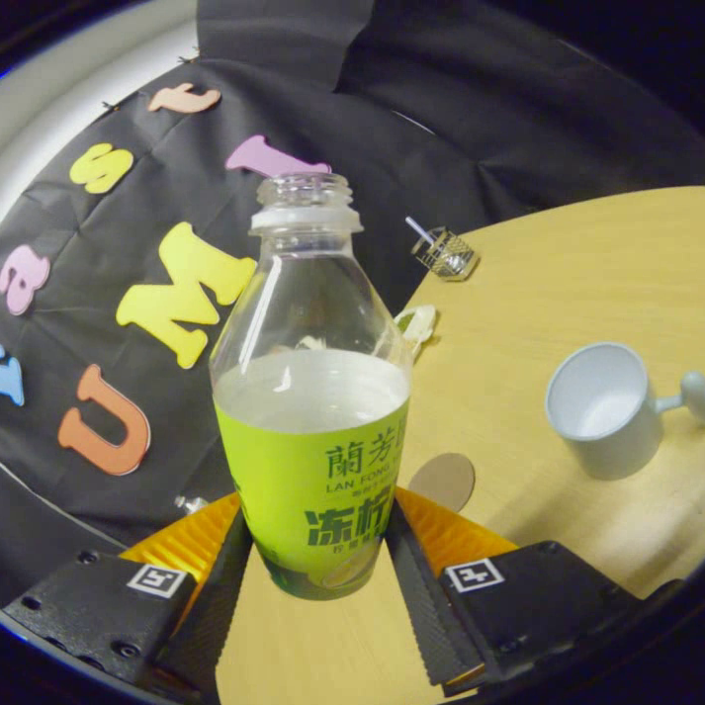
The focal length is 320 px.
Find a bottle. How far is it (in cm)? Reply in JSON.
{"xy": [312, 357], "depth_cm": 7.7}
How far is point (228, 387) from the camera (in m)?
0.081
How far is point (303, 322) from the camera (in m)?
0.079
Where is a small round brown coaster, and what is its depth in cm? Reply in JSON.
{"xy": [444, 478], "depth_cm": 31.5}
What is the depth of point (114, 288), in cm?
70.5
